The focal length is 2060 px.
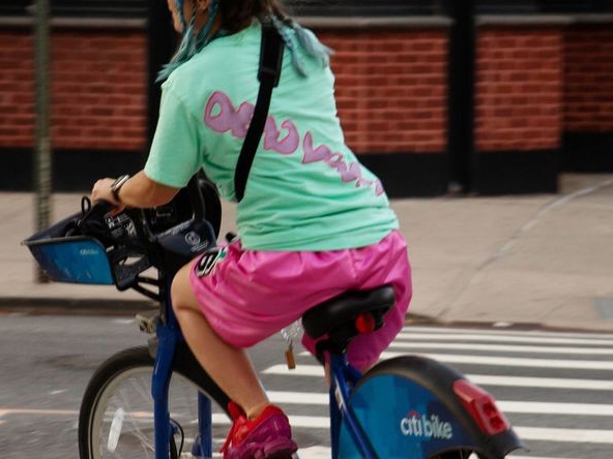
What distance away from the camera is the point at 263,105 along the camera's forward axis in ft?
16.5

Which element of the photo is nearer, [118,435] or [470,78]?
[118,435]

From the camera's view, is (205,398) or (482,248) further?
(482,248)

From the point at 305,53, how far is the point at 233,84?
22 cm

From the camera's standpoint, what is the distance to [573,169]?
748 inches

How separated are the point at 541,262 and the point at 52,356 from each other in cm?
441

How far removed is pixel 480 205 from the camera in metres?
16.7

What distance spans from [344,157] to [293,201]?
0.19 metres

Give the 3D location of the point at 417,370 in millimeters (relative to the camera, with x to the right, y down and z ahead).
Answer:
(262, 333, 4864)

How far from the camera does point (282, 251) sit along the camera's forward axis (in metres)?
5.07

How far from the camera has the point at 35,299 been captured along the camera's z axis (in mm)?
12859

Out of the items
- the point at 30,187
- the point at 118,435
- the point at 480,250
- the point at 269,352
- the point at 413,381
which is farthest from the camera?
the point at 30,187

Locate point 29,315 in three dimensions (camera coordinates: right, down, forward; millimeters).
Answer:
(-1716, 535, 12715)

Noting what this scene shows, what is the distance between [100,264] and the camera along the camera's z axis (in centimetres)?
545

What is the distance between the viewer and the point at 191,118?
5055 millimetres

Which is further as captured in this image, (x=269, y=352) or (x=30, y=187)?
(x=30, y=187)

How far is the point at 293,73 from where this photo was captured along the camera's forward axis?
512 cm

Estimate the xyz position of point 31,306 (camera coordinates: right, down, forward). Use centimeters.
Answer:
(-172, 48, 1285)

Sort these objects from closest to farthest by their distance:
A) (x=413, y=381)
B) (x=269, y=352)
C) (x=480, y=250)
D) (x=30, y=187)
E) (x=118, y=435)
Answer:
(x=413, y=381), (x=118, y=435), (x=269, y=352), (x=480, y=250), (x=30, y=187)

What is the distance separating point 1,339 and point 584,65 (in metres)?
8.61

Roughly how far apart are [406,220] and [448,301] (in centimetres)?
315

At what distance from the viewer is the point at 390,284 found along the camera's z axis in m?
5.10

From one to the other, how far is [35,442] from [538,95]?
9.48 metres
